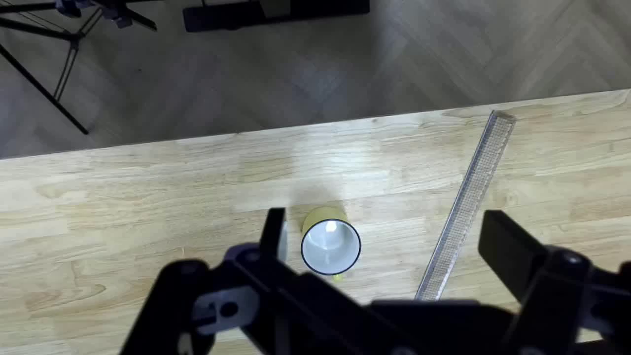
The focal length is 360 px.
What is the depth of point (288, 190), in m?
0.631
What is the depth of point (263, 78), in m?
1.241
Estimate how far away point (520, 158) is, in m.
0.647
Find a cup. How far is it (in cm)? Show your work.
Position in the image: (332, 242)
Opposite edges: (330, 207), (330, 274)
Apparent size = 274 - 207 = 67 px
True size: about 11.3 cm
Distance = focal length * true size / apparent size = 360 * 11.3 / 67 = 60.7 cm
